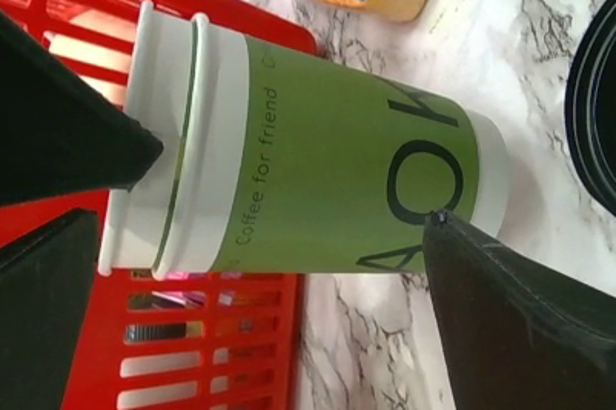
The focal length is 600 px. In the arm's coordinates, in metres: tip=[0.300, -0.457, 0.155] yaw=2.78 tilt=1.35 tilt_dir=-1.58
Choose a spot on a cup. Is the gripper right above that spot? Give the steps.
Cup: at (303, 165)
Going straight down, the gripper lands at: (572, 255)
Error right in the image ≈ -0.009 m
Error up in the image ≈ 0.021 m
Image right, in the arm's axes = (cos(yaw), sin(yaw)) = (cos(2.78), sin(2.78)) = (-0.935, 0.354)
Image up, in the arm's axes = (-sin(yaw), cos(yaw)) = (-0.354, -0.935)
Move = error right × image right + error up × image up = -0.009 × (-0.935, 0.354) + 0.021 × (-0.354, -0.935) = (0.001, -0.023) m
Target = tip + move = (0.300, -0.457) + (0.001, -0.023) = (0.301, -0.480) m
Distance to move = √(0.001² + (-0.023)²) = 0.023 m
Lined up (within 0.02 m)? 0.023 ≥ 0.02, so no
